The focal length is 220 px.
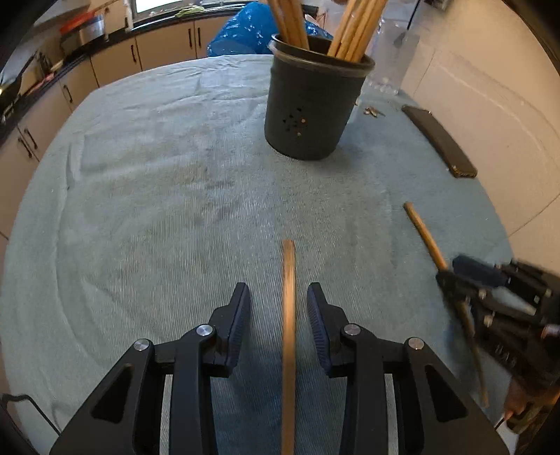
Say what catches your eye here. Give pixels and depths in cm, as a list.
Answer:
- wooden stick (288, 315): 12.1 cm
- dark utensil holder (312, 108): 13.8 cm

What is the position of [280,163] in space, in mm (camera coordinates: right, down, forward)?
(2, -61, 181)

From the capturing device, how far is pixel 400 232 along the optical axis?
16.2cm

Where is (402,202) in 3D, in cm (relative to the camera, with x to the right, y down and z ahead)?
(11.7, -2.9, 17.8)

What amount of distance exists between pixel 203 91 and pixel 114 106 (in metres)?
0.156

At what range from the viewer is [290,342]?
114 millimetres

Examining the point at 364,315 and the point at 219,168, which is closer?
the point at 364,315

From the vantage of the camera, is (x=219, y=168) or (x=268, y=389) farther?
(x=219, y=168)

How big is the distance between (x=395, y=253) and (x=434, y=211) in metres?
0.085

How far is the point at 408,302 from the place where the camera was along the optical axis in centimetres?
13.4

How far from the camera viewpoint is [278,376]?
0.348 ft

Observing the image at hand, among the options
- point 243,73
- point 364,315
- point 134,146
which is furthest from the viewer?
point 243,73

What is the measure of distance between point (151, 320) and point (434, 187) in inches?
11.65

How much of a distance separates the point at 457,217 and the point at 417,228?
3.24 inches

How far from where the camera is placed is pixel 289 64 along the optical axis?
0.112 meters

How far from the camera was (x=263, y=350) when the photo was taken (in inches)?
4.43

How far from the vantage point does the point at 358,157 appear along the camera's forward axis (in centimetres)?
19.8

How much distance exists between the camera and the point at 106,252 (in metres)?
0.125
